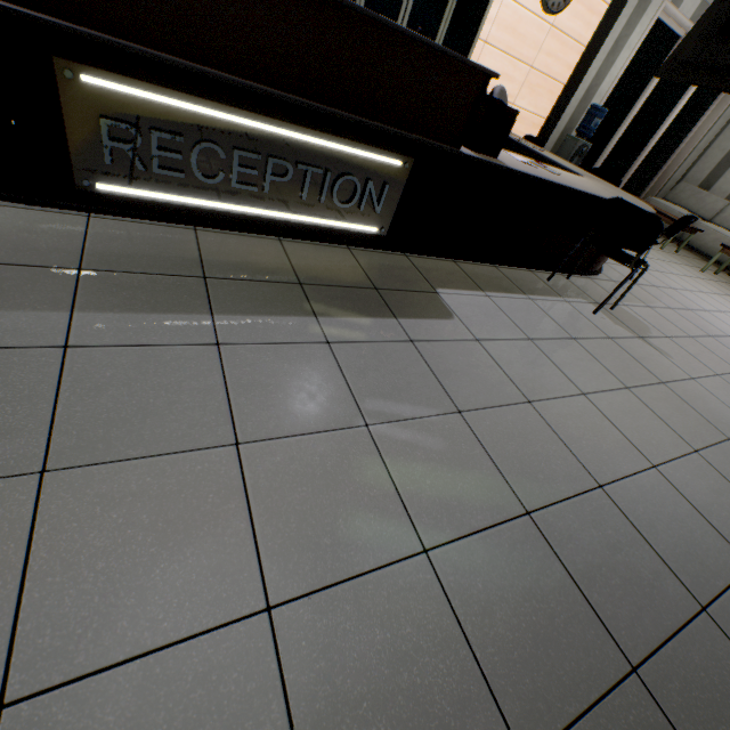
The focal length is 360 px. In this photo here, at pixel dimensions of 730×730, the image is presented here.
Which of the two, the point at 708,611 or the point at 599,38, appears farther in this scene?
the point at 599,38

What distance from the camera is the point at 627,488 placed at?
170cm

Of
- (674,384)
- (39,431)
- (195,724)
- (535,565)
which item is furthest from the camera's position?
(674,384)

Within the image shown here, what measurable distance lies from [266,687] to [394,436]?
857mm

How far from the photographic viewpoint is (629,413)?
2.21 meters

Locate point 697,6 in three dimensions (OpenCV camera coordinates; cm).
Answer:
(545, -588, 598)

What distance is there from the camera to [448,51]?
1.94 metres

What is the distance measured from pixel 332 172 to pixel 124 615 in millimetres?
2252

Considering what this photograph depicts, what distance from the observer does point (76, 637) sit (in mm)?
779

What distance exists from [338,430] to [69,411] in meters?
0.86

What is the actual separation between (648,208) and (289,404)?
4.56m

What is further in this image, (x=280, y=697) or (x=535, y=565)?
(x=535, y=565)

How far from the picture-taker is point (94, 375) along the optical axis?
1.24 m

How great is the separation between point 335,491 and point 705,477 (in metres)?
2.09

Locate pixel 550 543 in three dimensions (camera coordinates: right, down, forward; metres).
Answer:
(0.68, 0.66, 1.34)

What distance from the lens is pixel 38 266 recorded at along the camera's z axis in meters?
1.52

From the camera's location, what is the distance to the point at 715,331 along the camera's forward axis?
4.18 m

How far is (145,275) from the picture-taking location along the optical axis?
170 centimetres

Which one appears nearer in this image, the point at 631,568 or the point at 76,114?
the point at 631,568

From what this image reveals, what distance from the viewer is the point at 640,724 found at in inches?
39.6

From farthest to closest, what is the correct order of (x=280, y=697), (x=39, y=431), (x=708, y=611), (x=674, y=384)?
(x=674, y=384)
(x=708, y=611)
(x=39, y=431)
(x=280, y=697)

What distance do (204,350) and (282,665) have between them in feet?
3.56

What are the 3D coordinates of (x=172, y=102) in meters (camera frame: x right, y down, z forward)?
(-0.89, -1.22, 1.70)
